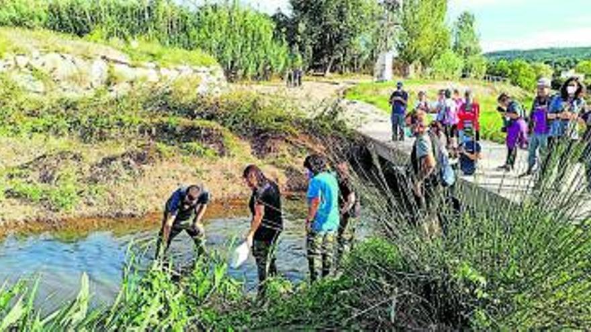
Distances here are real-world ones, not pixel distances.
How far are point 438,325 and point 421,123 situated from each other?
3315 mm

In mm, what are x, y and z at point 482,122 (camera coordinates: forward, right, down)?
(24594, 5915, -1380)

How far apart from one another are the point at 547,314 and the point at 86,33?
33377 millimetres

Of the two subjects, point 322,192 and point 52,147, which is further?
point 52,147

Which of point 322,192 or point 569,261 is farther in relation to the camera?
point 322,192

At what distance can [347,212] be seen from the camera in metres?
8.01

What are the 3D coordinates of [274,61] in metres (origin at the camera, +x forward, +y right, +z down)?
(41.09, -1.12, -5.54)

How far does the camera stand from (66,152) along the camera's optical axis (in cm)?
1770

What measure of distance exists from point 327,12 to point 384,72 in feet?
29.0

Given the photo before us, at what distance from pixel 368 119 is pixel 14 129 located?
1100cm

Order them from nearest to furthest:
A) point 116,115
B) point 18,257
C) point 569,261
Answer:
1. point 569,261
2. point 18,257
3. point 116,115

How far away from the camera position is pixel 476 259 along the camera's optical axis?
5.08 meters

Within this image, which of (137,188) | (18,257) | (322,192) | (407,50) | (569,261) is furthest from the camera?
(407,50)

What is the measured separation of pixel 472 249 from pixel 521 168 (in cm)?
691

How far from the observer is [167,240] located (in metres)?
8.48

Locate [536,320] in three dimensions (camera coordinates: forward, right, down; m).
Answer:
(5.04, 1.56, 1.00)

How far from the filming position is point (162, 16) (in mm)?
37438

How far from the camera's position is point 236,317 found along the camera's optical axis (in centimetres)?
631

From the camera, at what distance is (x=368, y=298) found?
18.3ft

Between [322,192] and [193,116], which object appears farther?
[193,116]

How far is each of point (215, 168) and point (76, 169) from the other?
338 centimetres

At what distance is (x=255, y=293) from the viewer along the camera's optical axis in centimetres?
753

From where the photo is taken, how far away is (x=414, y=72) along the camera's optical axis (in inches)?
1992
